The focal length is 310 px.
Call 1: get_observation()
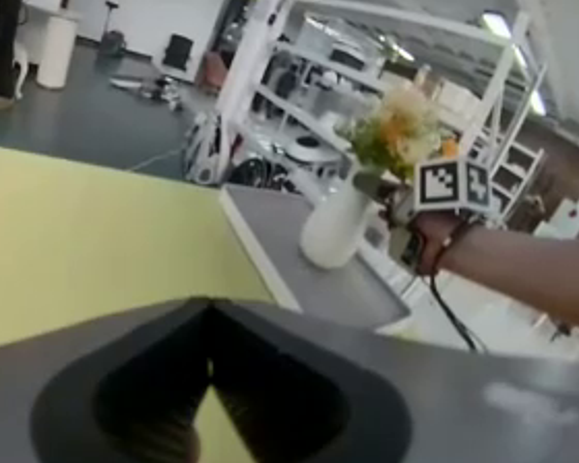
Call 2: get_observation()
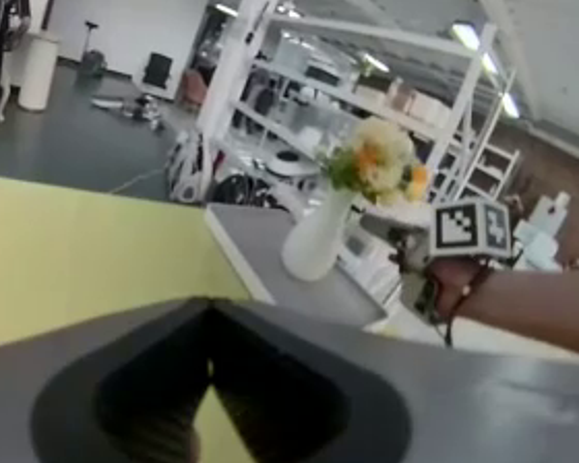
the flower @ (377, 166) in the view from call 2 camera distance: 0.53m
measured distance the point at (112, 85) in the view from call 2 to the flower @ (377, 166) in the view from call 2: 4.58m
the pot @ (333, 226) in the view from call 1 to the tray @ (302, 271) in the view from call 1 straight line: 0.10m
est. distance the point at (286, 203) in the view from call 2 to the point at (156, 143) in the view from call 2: 1.50m
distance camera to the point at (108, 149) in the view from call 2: 2.19m
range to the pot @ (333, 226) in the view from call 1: 0.56m
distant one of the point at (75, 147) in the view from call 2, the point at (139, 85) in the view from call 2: The point at (139, 85) in the view from call 2
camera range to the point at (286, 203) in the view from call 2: 2.23m
